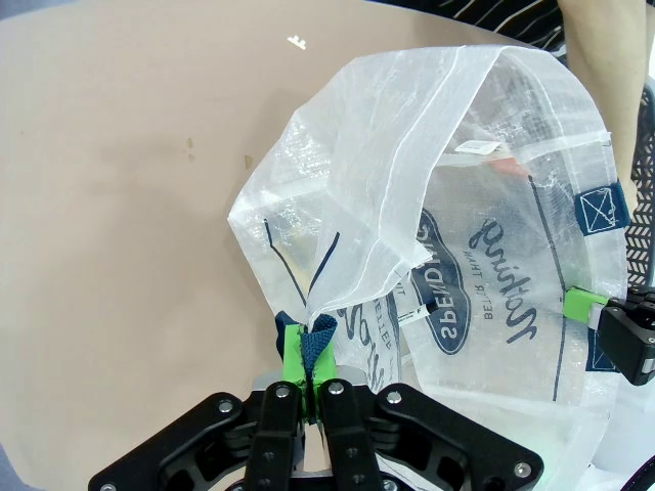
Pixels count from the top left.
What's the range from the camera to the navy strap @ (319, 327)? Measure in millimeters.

I'd say 142 millimeters.

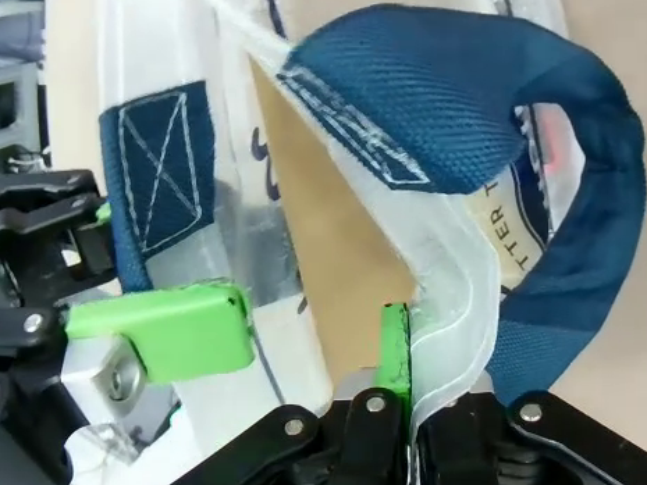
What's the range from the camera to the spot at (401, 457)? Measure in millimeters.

I'd say 96 millimeters.

